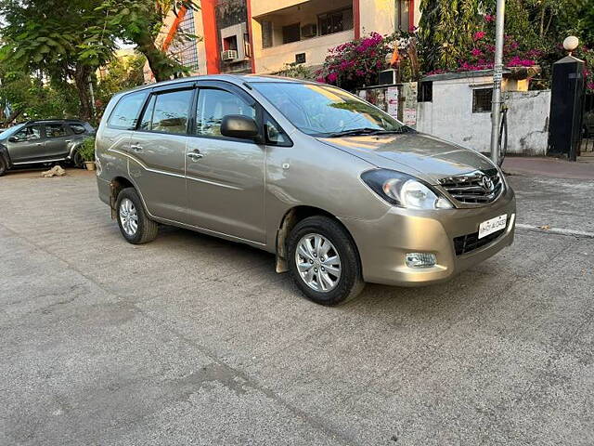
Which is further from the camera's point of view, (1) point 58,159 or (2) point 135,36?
(1) point 58,159

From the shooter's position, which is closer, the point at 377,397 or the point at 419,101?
the point at 377,397

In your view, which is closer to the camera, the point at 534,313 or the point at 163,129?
the point at 534,313

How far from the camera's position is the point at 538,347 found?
3158mm

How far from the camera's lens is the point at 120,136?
5.82 m

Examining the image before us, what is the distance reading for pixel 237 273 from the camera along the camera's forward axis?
4.80 meters

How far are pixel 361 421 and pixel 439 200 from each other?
1.60 m

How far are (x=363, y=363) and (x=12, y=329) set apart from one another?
8.66 ft

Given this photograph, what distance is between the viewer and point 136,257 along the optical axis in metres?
5.49

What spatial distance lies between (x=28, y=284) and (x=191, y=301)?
1779 millimetres

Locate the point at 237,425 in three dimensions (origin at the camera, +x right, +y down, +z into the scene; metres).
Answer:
(-0.31, 1.03, 2.53)

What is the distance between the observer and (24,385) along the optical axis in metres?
2.96

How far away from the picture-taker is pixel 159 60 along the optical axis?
1330cm

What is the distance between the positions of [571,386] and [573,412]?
253 mm

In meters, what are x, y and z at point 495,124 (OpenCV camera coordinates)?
(3.60, -1.80, 9.01)

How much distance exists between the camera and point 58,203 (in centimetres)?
941

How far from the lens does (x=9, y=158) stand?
49.8ft

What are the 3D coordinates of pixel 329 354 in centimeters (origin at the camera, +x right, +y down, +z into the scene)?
(21, 85, 319)

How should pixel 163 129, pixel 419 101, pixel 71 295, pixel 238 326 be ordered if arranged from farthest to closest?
pixel 419 101
pixel 163 129
pixel 71 295
pixel 238 326

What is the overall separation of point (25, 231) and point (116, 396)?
5.19 m

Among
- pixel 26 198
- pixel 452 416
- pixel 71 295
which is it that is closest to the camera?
pixel 452 416

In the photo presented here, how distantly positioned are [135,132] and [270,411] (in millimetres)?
3969

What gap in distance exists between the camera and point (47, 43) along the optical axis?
13016 mm
